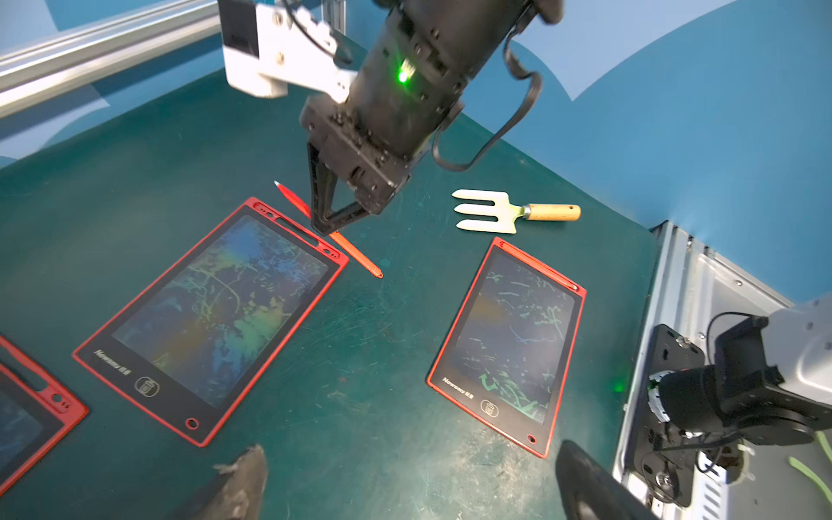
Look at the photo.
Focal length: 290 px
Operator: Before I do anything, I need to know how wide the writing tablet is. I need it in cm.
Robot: 14.2
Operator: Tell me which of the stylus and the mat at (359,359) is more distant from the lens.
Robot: stylus
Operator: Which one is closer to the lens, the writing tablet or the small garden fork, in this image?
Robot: writing tablet
